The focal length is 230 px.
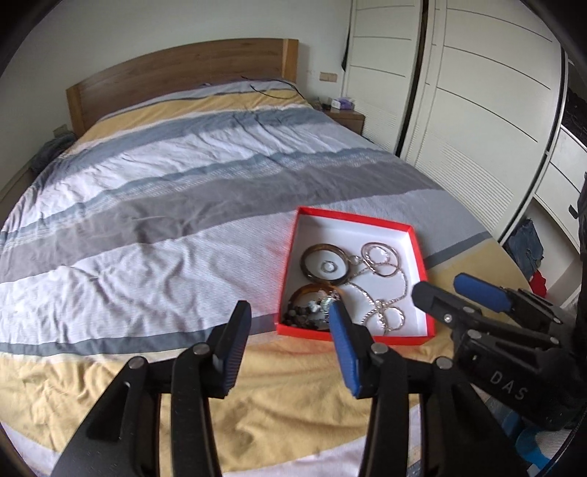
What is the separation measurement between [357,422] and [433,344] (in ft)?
0.496

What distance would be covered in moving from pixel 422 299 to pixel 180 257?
13.20 inches

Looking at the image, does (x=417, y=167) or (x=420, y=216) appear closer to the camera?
(x=420, y=216)

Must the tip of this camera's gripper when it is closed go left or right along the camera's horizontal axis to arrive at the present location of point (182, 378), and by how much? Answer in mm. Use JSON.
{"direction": "left", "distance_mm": 37}

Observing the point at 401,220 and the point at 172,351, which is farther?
the point at 401,220

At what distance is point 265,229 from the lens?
0.380m

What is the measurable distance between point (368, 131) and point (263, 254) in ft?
5.520

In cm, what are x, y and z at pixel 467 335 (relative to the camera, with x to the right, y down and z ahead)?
(8.0, 4.0, 7.2)

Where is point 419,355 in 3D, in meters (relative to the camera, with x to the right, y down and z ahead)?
(0.173, 0.145, 0.239)

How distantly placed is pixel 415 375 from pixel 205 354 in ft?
0.271

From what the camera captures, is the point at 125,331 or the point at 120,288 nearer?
the point at 125,331

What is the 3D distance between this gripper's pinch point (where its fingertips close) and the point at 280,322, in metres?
0.134

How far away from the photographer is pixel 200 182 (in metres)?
0.481

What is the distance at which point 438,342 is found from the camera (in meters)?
0.248

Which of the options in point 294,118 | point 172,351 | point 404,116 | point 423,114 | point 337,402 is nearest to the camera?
point 337,402

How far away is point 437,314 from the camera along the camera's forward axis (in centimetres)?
11.2

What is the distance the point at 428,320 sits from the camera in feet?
0.833

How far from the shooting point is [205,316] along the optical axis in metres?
0.271

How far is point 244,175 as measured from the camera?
1.651ft

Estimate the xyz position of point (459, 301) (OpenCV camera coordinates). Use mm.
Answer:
(100, 32, 102)

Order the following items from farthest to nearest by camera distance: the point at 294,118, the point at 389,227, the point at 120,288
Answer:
the point at 294,118 → the point at 389,227 → the point at 120,288

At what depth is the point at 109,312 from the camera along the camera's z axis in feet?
0.805

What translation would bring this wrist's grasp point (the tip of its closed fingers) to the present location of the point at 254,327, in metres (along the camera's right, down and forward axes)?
(-0.044, 0.066, 0.136)

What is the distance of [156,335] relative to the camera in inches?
9.51

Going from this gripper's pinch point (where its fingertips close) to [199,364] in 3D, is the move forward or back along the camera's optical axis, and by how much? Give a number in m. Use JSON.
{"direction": "back", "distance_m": 0.060}

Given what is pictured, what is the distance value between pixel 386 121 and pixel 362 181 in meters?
1.242

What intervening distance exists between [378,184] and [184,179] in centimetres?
47.5
